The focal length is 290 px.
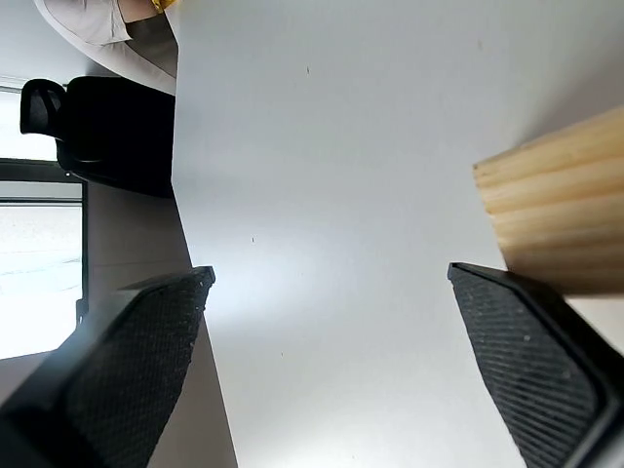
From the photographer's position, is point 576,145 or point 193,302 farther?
point 193,302

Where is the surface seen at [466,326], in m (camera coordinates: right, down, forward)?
(0.044, 0.022, 0.091)

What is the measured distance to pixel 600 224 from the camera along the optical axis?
2.54 inches

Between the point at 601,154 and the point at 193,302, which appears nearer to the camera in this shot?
the point at 601,154

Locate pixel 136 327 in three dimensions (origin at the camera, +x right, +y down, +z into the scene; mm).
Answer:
(-39, 16, 62)

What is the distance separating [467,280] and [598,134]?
4.5 cm

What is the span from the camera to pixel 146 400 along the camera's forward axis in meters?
0.064

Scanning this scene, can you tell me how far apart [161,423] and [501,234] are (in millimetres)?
98

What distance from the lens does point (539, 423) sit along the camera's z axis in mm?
61

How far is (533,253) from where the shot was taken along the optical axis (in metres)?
0.070

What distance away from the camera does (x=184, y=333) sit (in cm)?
8.1

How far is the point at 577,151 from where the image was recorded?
6.6 cm

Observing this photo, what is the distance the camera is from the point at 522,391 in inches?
2.60

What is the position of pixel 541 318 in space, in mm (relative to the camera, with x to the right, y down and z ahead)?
(44, 13, 60)

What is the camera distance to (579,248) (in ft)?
0.210

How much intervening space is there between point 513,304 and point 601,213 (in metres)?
0.027

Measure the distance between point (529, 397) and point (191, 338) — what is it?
8.5 cm

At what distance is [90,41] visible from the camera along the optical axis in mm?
817

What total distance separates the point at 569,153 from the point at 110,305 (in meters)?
0.107

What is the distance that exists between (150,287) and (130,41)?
1.113 m
